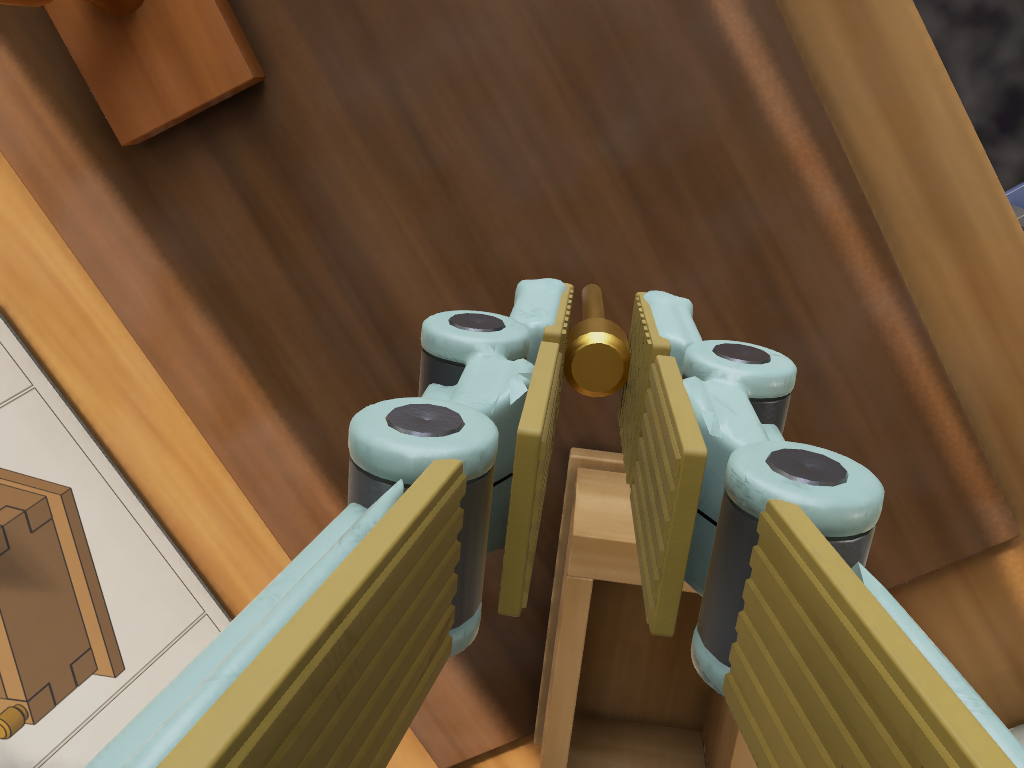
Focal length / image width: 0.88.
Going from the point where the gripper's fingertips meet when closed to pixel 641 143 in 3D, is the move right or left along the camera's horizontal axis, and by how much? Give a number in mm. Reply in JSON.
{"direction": "right", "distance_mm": 32}

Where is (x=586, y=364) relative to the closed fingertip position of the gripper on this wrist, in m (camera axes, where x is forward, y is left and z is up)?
(0.008, 0.002, 0.004)

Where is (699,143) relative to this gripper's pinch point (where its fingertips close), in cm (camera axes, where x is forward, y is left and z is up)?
(15.2, -5.4, 9.3)

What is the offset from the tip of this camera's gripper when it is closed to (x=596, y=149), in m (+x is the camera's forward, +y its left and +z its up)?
(0.156, -0.015, 0.092)

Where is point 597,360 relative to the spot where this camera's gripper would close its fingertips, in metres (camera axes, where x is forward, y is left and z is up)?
(0.007, -0.001, 0.005)

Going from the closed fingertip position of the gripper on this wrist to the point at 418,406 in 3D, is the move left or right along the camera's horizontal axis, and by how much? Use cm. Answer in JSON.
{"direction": "left", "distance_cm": 3.2}

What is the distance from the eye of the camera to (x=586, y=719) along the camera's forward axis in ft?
1.407

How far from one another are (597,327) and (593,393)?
0.60 inches

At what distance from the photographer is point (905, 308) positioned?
1.194ft

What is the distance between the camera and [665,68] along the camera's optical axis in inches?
13.51

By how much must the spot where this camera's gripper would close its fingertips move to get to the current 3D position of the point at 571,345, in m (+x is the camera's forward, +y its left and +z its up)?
(0.008, 0.005, 0.008)

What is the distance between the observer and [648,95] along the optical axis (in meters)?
0.347

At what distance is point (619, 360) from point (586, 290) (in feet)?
0.208

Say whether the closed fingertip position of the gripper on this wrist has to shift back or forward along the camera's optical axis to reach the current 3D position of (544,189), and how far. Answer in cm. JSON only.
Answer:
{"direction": "forward", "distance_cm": 16.3}

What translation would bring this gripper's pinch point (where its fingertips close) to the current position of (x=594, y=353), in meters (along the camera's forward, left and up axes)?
(0.007, 0.000, 0.007)

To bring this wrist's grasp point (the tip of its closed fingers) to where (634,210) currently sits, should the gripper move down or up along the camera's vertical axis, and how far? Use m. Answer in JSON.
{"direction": "up", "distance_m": 0.069}

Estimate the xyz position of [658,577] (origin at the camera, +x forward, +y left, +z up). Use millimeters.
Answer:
(137, -22, -29)

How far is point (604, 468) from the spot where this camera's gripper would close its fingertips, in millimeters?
195

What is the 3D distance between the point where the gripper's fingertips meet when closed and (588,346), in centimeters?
1.0
